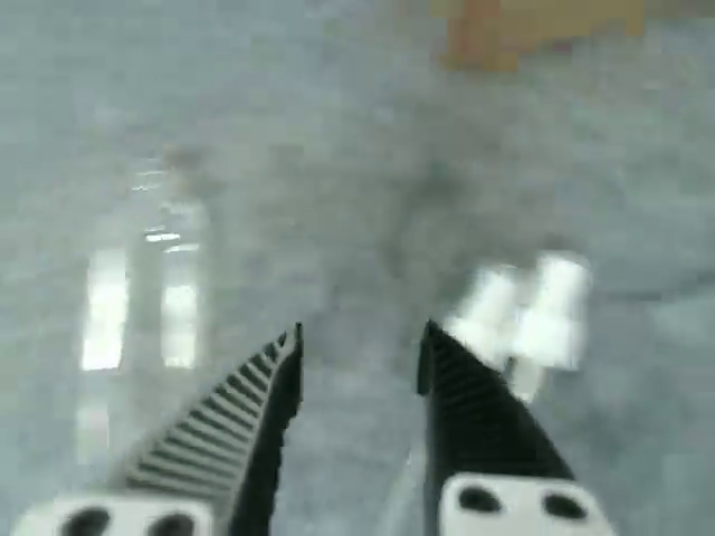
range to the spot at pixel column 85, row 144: 11 in
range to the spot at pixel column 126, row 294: 9 in
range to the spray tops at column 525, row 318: 7 in
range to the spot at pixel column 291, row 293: 8 in
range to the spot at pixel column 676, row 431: 7 in
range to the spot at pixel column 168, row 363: 8 in
